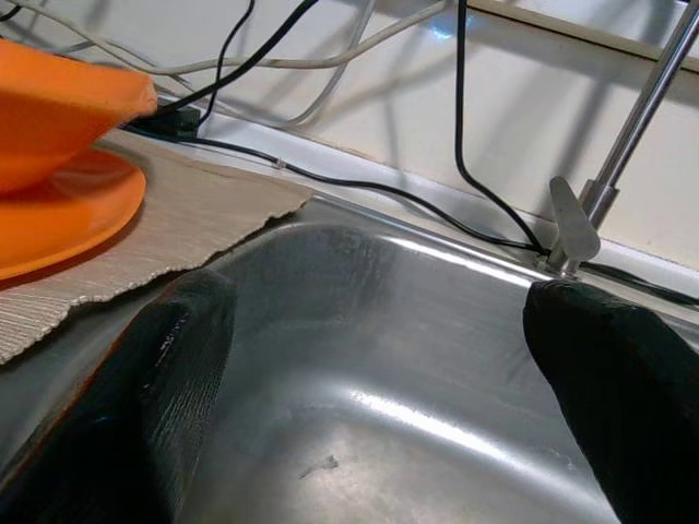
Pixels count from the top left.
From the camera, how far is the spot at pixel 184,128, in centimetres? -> I'd say 44.9 centimetres.
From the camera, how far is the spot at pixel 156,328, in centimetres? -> I'd estimate 6.9 centimetres.
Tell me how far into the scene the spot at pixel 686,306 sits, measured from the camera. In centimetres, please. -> Maybe 43.3 centimetres.
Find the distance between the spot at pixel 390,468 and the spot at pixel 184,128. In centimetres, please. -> About 38.7 centimetres, straight-line.
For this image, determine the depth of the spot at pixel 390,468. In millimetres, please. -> The camera is 379 millimetres from the spot at pixel 390,468.
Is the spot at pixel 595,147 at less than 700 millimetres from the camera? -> yes
